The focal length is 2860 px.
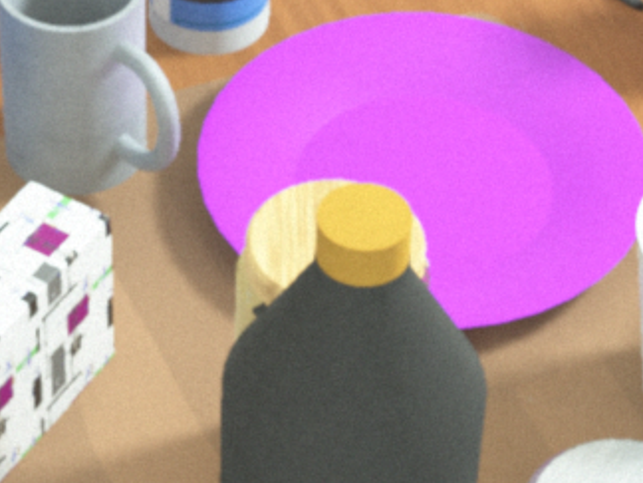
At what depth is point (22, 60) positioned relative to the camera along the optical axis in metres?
1.287

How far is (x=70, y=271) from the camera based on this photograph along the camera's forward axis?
1191 mm

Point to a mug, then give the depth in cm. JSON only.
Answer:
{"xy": [80, 70], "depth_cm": 128.2}

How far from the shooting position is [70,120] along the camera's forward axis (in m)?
1.303

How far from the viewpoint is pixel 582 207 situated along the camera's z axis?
132.8 centimetres

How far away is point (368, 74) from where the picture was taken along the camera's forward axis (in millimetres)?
1389

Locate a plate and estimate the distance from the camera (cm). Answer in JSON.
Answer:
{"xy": [453, 140], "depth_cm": 136.6}

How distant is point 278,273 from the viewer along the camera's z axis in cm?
111.2

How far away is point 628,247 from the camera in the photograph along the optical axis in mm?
1299
